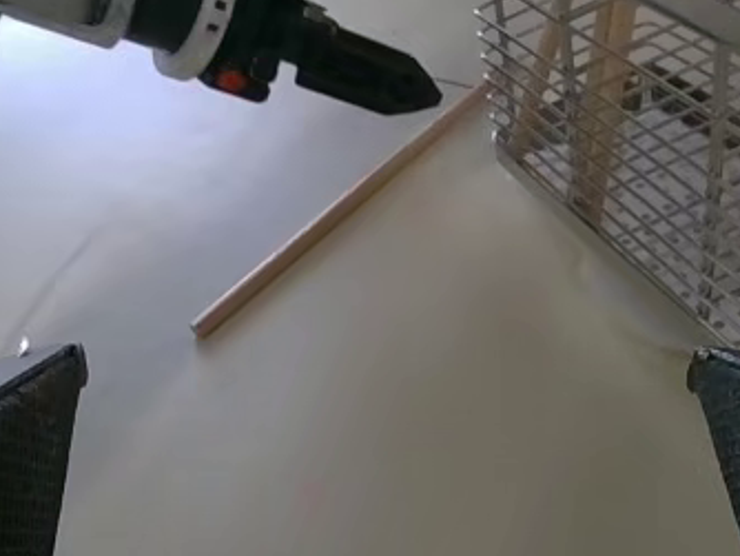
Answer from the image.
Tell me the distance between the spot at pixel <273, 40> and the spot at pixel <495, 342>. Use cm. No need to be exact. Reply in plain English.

It comes to 15 cm.

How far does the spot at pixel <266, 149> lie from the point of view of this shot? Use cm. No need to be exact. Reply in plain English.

It's about 48 cm away.

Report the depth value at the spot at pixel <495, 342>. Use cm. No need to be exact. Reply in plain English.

Estimated at 35 cm.

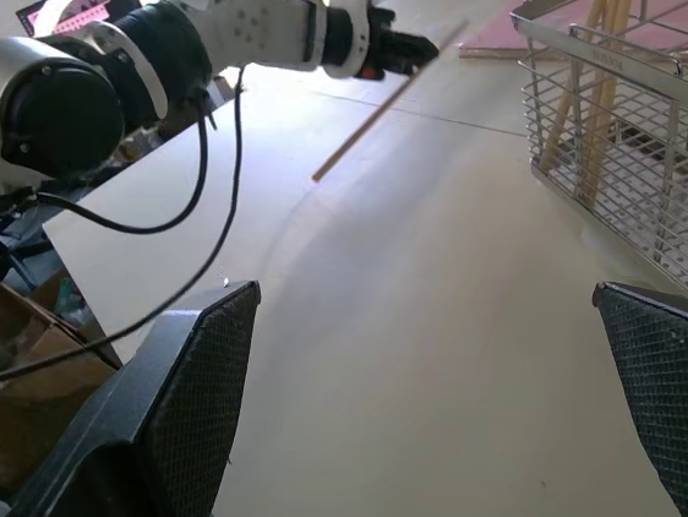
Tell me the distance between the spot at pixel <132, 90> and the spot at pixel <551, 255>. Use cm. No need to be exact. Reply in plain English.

It comes to 29 cm.

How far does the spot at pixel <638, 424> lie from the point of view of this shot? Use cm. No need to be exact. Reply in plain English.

It's about 8 cm away.

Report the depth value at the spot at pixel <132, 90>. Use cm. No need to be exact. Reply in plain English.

Estimated at 29 cm.

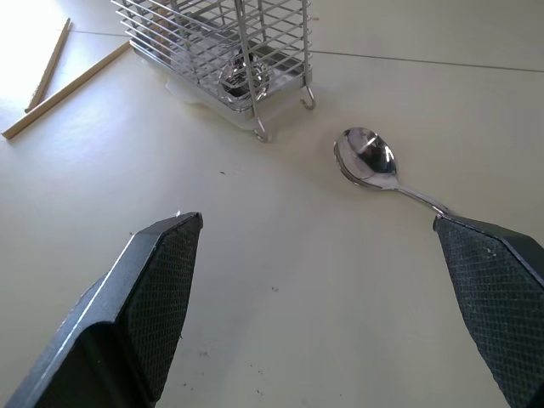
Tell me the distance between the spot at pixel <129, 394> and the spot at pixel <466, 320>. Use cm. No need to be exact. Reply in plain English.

It comes to 8 cm.

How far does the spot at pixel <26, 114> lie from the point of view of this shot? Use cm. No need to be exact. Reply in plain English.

It's about 34 cm away.

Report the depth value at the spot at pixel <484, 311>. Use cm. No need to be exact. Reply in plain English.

Estimated at 8 cm.

